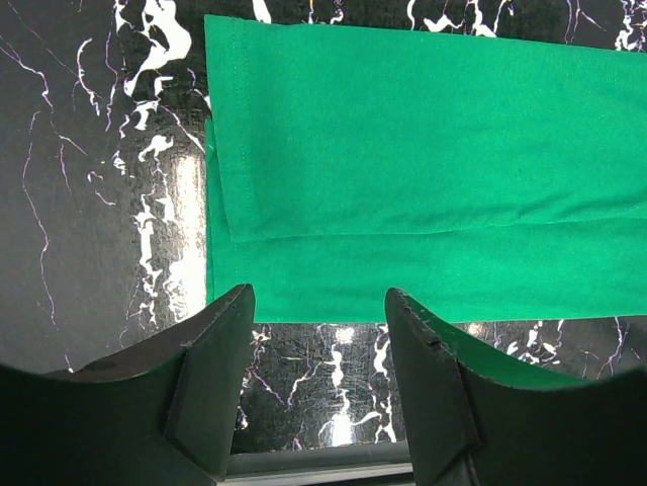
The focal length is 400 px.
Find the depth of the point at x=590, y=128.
0.266 metres
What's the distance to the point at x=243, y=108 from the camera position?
0.234 metres
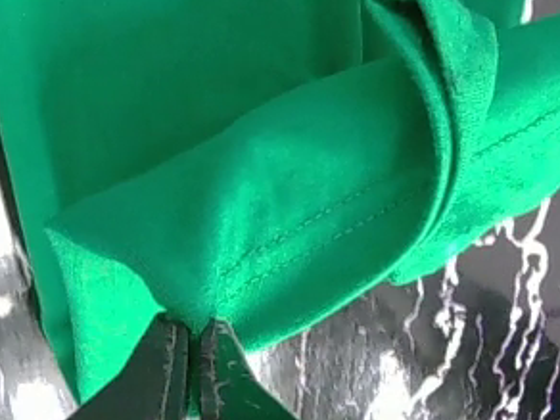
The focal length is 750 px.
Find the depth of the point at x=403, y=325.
0.332 metres
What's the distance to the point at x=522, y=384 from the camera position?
0.413 metres
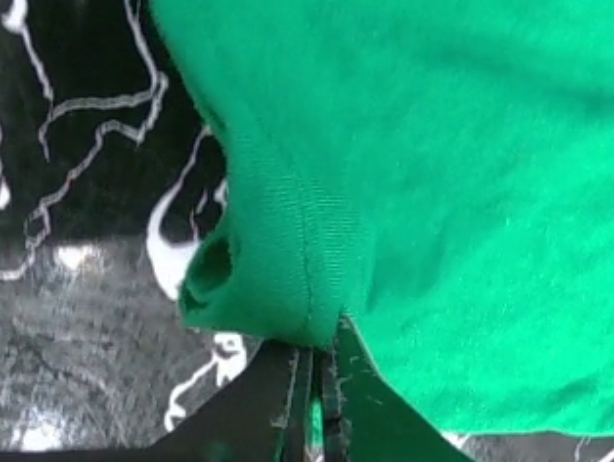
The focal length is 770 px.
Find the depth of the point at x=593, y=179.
0.193 metres
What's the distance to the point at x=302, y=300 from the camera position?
0.144 metres
